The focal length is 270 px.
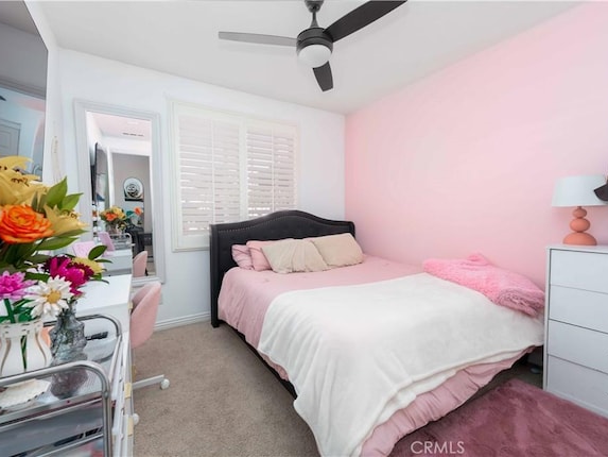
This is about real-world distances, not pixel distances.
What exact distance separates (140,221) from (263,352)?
1.86 meters

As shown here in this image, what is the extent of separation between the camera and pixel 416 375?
127cm

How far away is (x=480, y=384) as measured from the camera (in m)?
1.53

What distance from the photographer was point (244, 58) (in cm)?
243

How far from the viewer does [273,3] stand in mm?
1781

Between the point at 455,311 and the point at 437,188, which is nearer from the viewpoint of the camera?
the point at 455,311

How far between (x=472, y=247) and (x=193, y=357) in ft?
8.73

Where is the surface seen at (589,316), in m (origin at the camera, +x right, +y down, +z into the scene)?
(1.69, 0.52, 1.65)

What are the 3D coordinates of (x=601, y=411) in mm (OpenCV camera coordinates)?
(1709, 1055, 1605)

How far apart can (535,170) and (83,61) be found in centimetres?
389

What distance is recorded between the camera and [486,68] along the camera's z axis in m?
2.39

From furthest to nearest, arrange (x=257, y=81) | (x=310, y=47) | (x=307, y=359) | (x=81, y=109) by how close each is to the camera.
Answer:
(x=257, y=81)
(x=81, y=109)
(x=310, y=47)
(x=307, y=359)

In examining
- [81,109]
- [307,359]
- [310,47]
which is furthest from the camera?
[81,109]

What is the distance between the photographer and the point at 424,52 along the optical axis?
240 centimetres

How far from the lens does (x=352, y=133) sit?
382 centimetres

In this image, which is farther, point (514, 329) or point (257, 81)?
point (257, 81)

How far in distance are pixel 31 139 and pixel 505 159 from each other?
3.18 meters

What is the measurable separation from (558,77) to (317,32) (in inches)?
70.9

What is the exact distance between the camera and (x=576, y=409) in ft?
5.36

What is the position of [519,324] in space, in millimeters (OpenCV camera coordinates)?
(1407, 629, 1809)

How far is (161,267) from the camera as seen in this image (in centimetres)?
274

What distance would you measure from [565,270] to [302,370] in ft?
5.72

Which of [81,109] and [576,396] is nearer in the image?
[576,396]
